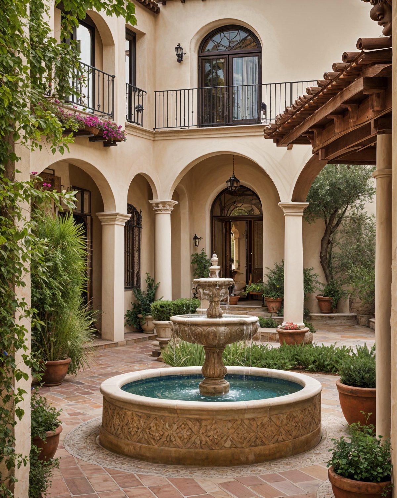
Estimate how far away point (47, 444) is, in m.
4.840
